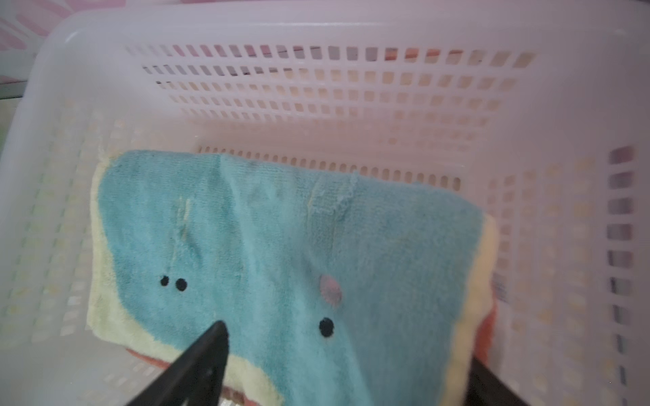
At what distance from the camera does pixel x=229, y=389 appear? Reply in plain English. The distance between the lens and pixel x=229, y=389 is 0.150 metres.
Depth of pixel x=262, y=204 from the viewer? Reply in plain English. Pixel x=262, y=204 appears at a camera distance of 0.134 metres.
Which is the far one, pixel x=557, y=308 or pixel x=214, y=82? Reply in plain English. Of pixel x=557, y=308 and pixel x=214, y=82, the one sitting further away is pixel x=214, y=82.
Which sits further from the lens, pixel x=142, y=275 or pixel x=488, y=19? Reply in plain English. Of pixel x=488, y=19 and pixel x=142, y=275, the more remote from the camera is pixel x=142, y=275.
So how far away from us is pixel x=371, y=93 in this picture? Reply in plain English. The depth of pixel x=371, y=93 is 0.149 metres.
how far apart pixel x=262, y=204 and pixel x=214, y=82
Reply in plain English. Going straight from pixel x=262, y=204 to pixel x=214, y=82 covers 0.101 metres.
